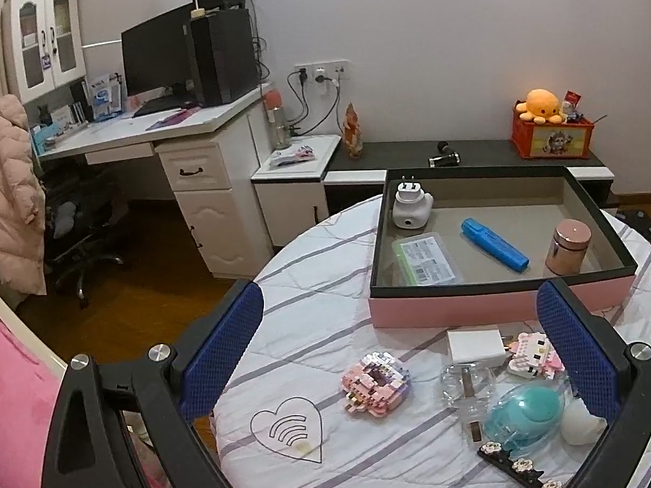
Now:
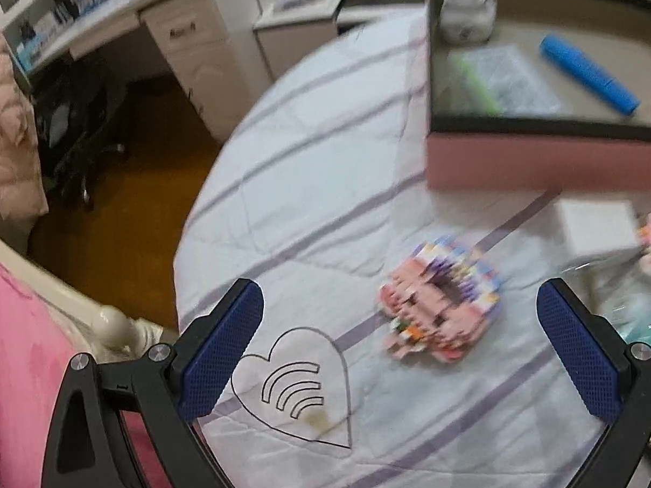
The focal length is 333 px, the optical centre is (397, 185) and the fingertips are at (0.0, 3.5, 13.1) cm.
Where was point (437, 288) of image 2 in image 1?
[371, 376]
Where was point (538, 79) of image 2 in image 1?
[446, 258]
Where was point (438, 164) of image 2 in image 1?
[376, 314]
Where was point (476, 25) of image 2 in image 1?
[416, 216]
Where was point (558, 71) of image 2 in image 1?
[471, 244]
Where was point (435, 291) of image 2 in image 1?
[370, 377]
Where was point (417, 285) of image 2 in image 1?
[361, 374]
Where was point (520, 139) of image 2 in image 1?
[422, 299]
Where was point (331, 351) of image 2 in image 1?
[313, 410]
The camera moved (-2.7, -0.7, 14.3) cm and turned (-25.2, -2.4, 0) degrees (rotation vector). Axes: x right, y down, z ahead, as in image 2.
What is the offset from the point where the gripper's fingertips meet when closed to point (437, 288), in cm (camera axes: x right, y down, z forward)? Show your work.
Match in image 1: (371, 376)
Lens distortion: too large to triangulate
Depth: about 14.3 cm
Right of the camera: about 1.8 cm
Down from the camera: about 4.6 cm
Offset = (right, down, depth) - fingertips = (1.8, 4.6, 14.3) - (0.0, 3.5, 13.1) = (1.8, 1.1, 1.2) cm
If I closed now, would that point be between the fingertips? maybe
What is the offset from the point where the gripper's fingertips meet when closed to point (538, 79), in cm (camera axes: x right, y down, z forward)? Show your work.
Match in image 1: (446, 258)
Lens distortion: too large to triangulate
Depth: about 19.7 cm
Right of the camera: about 9.3 cm
Down from the camera: about -6.9 cm
Offset = (right, down, depth) - fingertips = (9.3, -6.9, 19.7) - (0.0, 3.5, 13.1) = (9.3, -10.4, 6.6) cm
If I closed now, would that point be between the fingertips? no
